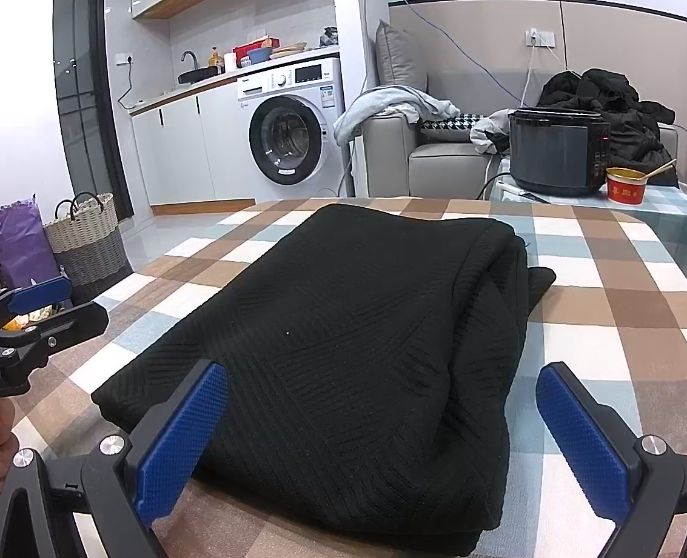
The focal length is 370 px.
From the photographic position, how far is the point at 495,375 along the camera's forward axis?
20.2 centimetres

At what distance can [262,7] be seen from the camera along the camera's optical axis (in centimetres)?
231.1

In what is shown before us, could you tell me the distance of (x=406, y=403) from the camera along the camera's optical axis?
0.619 ft

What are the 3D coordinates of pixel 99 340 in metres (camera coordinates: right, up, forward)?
(-0.242, -0.062, 0.305)

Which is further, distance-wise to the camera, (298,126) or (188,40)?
(188,40)

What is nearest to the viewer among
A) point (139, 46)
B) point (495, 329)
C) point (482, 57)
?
point (495, 329)

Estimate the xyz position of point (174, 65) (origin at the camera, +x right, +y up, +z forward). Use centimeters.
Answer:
(-163.8, 196.2, 280.5)

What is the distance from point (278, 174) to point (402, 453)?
6.557 ft

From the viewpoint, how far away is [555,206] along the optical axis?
0.502 meters

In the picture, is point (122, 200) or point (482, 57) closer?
point (482, 57)

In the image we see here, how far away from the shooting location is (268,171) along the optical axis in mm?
2031

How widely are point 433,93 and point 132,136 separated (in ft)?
8.030

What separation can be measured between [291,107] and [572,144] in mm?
1470

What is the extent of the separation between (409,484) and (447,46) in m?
2.483

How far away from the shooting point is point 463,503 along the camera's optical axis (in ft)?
0.422

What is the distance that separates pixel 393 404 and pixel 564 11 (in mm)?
2583

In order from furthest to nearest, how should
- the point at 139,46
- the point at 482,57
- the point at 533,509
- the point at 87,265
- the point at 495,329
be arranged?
the point at 139,46 > the point at 482,57 > the point at 87,265 > the point at 495,329 > the point at 533,509

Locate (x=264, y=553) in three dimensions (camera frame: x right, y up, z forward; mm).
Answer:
(-40, -127, 135)

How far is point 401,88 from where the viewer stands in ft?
5.101

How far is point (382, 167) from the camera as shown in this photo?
1.652 m

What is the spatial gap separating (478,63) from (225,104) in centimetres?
162.4

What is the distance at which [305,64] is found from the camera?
174.6 centimetres
